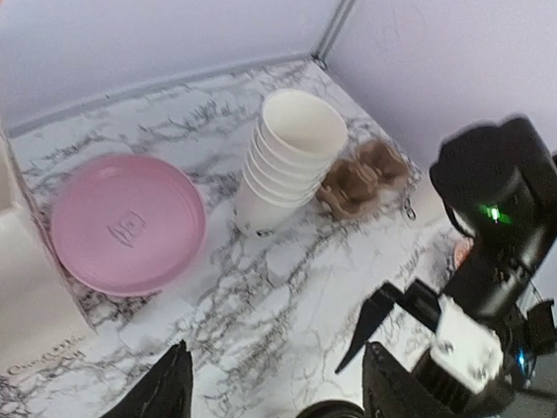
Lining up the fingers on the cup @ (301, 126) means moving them 3 centimetres right and 0 centimetres up.
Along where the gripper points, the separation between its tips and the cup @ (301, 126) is 27 centimetres.
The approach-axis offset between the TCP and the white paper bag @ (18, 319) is 5 centimetres.
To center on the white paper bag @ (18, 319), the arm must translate left.
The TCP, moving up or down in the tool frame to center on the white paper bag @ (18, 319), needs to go 6 centimetres down.
